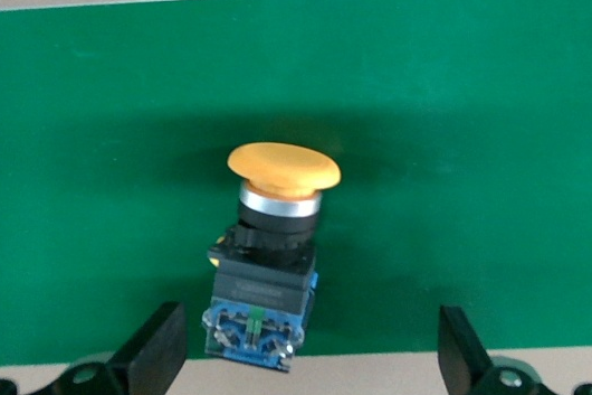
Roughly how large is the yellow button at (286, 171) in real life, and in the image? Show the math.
Real size: about 3.9 cm
Opposite edges: (228, 160), (337, 182)
Apparent size = sqrt((337 - 228)^2 + (182 - 160)^2) = 111 px
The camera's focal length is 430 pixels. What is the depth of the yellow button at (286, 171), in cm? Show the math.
Distance from the camera = focal length * real size / apparent size = 430 * 3.9 / 111 = 15.1 cm
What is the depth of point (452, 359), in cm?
13.0
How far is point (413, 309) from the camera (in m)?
0.177
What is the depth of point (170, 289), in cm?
17.7
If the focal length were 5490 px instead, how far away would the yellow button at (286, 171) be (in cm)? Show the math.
Distance from the camera = focal length * real size / apparent size = 5490 * 3.9 / 111 = 192.9 cm
